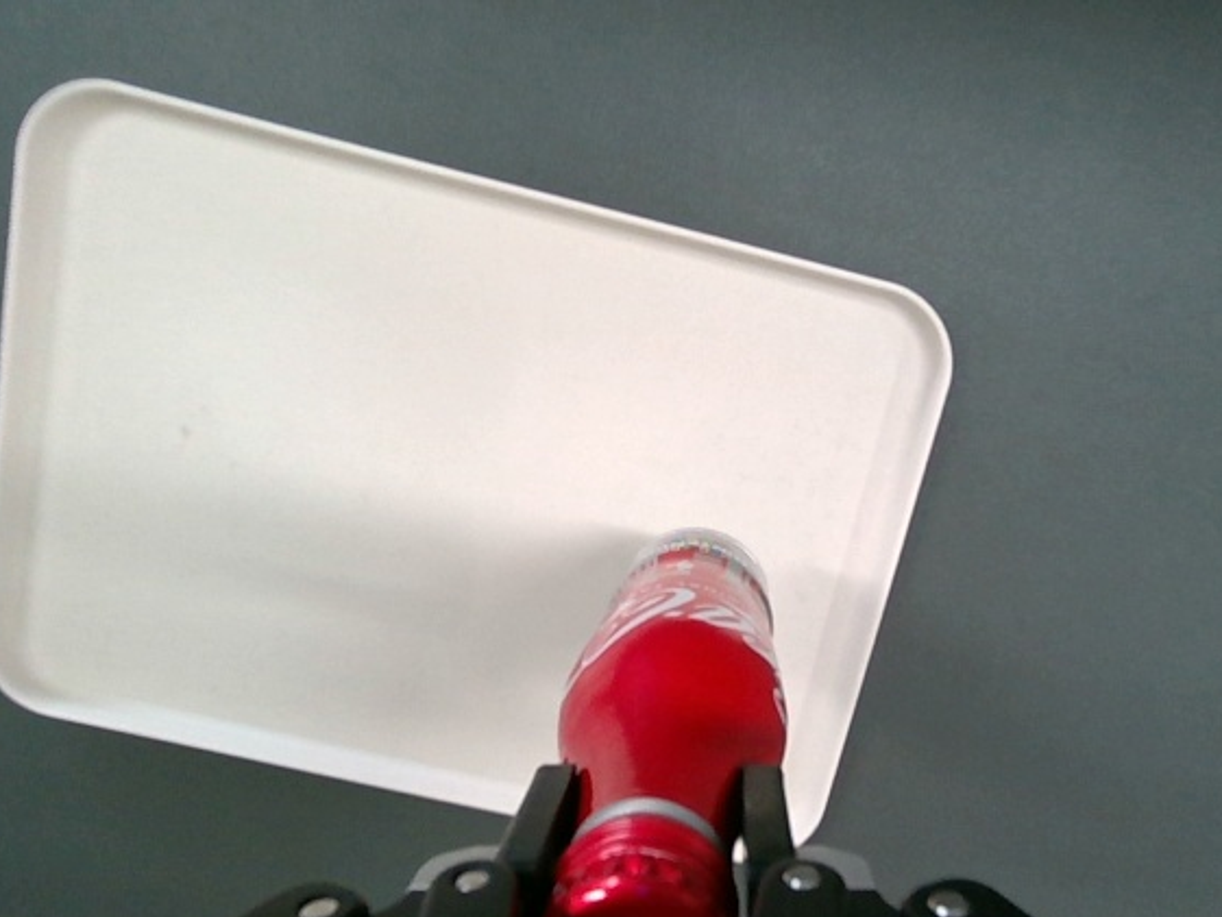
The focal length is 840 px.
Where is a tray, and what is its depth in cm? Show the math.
Location: (353, 414)
Edge pixels: (350, 778), (503, 186)
Span in the image = sqrt((503 - 350)**2 + (778 - 186)**2) = 611 px
True span ~ 26.6 cm
Distance from the camera = focal length * true span / span in the image = 840 * 26.6 / 611 = 36.6 cm
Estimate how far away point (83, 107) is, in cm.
32.2
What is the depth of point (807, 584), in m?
0.369
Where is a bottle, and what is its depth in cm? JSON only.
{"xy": [674, 698], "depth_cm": 16.9}
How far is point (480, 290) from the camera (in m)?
0.341
